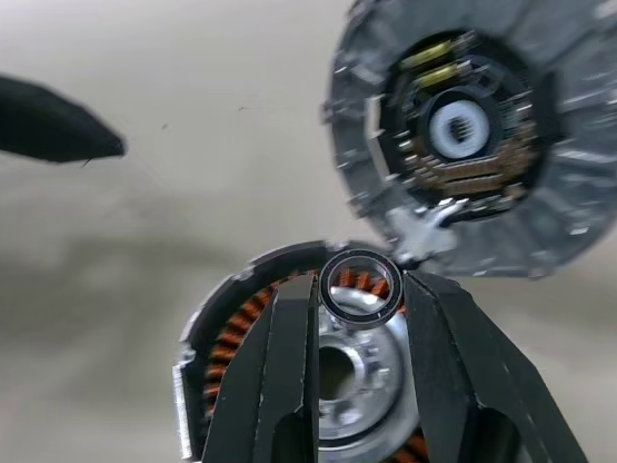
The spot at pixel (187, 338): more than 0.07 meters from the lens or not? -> Yes
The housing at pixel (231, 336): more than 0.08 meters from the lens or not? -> Yes
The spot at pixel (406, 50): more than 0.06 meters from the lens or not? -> Yes
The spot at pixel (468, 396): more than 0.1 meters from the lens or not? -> No
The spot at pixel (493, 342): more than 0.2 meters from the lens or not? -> No
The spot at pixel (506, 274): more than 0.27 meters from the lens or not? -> No
